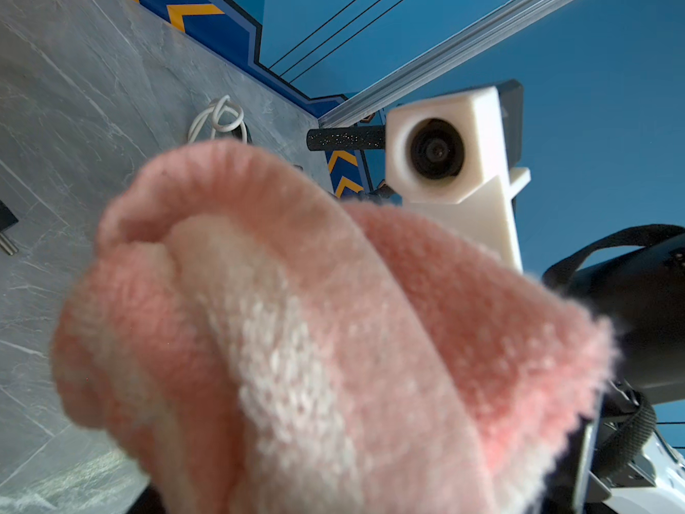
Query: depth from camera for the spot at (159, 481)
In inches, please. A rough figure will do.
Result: 2in
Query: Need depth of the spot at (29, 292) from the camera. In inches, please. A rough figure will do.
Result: 11in
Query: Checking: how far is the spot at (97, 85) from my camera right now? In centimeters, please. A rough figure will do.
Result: 38cm
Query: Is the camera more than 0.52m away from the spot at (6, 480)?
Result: No
